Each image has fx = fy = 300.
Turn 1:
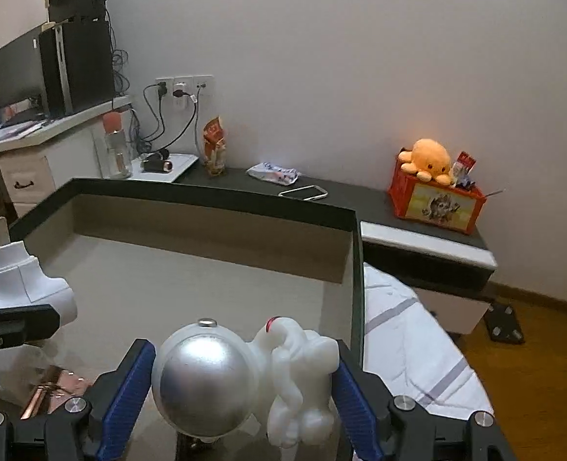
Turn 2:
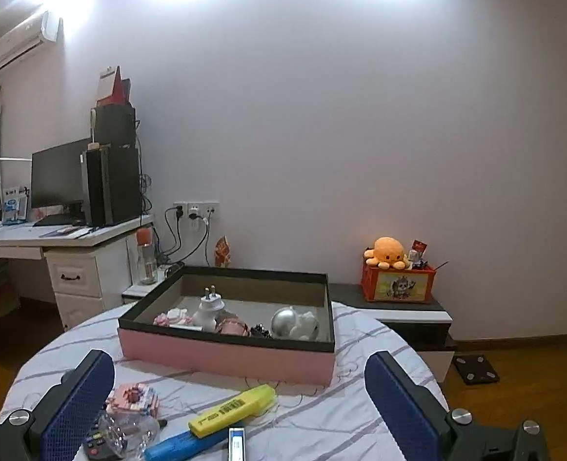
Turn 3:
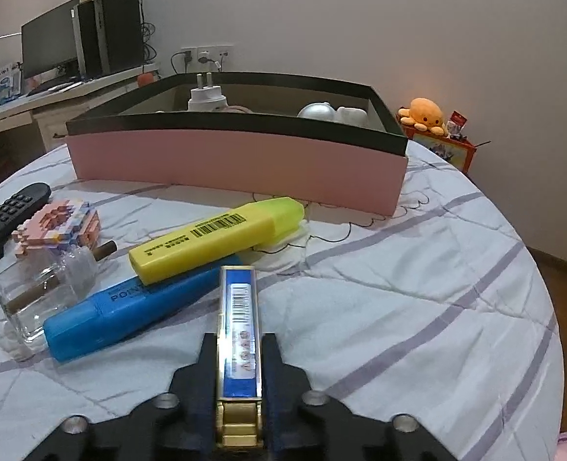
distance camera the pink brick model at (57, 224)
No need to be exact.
roughly 14 cm

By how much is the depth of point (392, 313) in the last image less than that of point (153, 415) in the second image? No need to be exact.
10 cm

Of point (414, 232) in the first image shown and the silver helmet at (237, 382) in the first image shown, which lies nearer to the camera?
the silver helmet at (237, 382) in the first image shown

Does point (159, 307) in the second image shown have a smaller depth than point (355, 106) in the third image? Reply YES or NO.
NO

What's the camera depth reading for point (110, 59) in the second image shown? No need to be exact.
roughly 136 cm

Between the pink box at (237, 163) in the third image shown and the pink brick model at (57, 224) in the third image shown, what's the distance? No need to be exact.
roughly 13 cm

